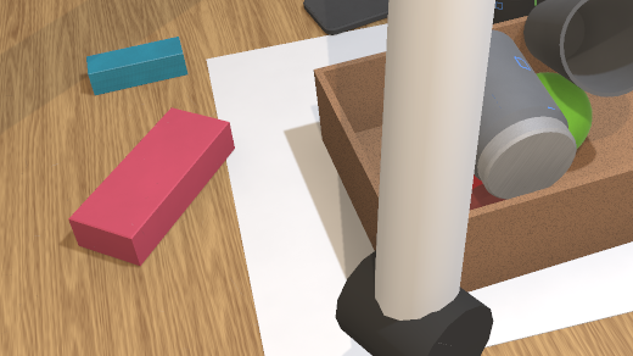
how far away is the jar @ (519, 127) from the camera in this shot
23.6 in
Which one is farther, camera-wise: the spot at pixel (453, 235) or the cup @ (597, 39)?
the cup @ (597, 39)
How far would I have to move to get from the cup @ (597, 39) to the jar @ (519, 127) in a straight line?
7.1 in
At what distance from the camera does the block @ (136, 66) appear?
33.7 in
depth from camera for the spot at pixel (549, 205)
24.1 in
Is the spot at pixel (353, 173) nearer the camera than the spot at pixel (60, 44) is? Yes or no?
yes
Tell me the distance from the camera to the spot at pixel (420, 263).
15.6 in
